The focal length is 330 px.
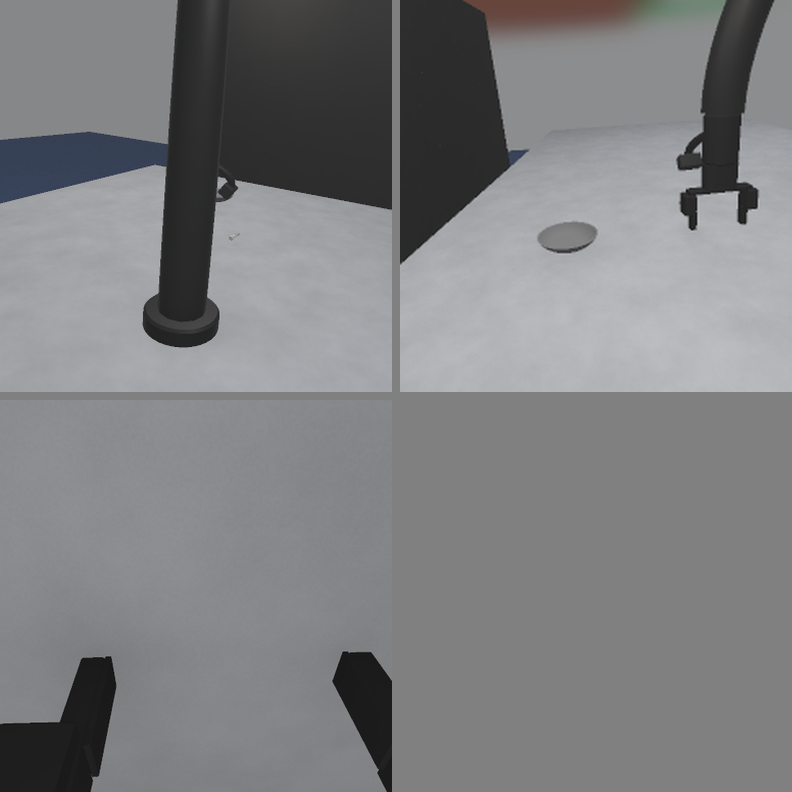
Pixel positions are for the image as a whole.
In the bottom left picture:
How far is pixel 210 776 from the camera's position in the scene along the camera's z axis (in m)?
0.148

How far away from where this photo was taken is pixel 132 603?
93 millimetres

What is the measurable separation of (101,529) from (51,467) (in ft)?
0.056

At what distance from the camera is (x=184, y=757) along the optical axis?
0.138m

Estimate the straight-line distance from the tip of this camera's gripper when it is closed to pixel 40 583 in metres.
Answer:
0.060

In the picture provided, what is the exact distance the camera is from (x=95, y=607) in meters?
0.093

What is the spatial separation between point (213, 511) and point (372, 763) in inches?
5.48

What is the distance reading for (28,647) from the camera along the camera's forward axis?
0.099 metres

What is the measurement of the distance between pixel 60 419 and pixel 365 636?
0.103m

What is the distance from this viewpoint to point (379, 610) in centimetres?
10.0

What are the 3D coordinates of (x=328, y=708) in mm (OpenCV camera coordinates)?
(50, 42, 125)

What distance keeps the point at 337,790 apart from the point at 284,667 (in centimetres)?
9.5

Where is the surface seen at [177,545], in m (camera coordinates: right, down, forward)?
(-0.005, -0.013, 0.084)

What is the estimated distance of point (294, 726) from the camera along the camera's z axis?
0.130 m

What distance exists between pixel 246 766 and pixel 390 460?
0.420 ft

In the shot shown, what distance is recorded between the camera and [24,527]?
78 mm

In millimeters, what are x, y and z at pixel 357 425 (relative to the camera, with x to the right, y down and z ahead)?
(35, -36, 71)

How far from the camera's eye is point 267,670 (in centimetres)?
11.1

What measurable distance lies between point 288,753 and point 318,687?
42 millimetres
